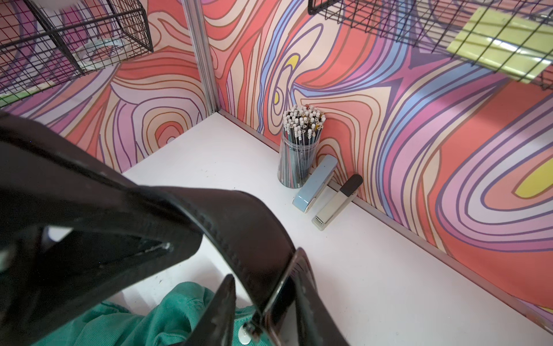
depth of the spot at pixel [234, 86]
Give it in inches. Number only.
24
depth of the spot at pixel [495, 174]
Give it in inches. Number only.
12
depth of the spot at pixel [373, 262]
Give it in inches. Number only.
16
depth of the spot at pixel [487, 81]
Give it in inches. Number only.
10
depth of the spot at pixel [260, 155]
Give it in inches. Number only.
23
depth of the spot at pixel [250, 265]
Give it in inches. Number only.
3
